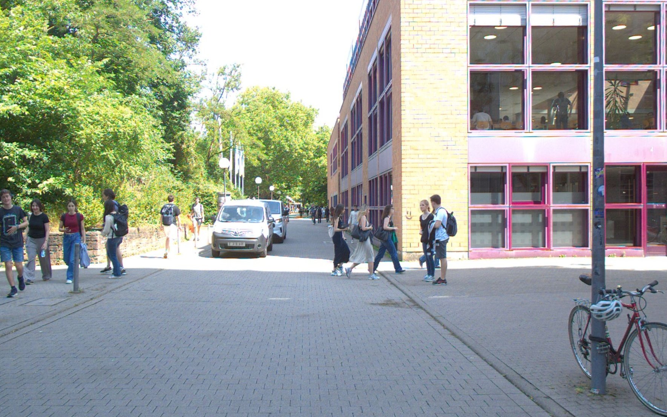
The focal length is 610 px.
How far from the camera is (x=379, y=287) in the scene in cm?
1242

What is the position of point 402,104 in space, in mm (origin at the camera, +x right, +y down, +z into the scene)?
(2045, -2942, 18215)

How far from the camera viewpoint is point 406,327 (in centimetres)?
814

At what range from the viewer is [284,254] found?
20940 millimetres

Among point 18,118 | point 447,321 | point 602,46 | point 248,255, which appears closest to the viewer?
point 602,46

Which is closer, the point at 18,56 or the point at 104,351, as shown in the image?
the point at 104,351

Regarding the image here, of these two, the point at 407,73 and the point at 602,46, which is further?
the point at 407,73

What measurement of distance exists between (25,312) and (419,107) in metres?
12.6

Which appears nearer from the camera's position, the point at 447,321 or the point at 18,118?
the point at 447,321

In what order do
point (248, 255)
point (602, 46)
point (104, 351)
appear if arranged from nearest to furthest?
point (602, 46) → point (104, 351) → point (248, 255)

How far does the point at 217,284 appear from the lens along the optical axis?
41.3 ft

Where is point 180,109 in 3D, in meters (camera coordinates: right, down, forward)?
(-10.39, -6.45, 41.62)

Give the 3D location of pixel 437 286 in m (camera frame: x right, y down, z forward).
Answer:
(2.10, 1.51, 12.32)

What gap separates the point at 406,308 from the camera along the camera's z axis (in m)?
9.72

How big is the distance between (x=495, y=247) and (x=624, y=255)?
3.90 m

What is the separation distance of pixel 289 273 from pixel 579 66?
1076cm

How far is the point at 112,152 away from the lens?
1687 centimetres

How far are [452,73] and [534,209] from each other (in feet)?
15.3

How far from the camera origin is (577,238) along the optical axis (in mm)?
18746

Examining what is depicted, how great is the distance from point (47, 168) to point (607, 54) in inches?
634

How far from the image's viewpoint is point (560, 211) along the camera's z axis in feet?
61.3

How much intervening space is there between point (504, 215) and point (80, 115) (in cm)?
1246

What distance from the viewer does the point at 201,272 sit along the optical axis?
14748mm
